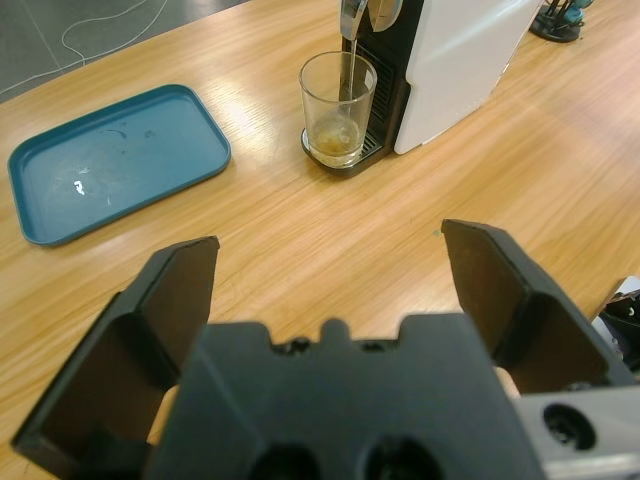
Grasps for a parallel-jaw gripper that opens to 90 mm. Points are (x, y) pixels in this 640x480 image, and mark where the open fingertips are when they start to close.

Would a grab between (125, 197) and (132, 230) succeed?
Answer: Yes

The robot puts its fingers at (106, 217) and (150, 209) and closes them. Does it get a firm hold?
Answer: No

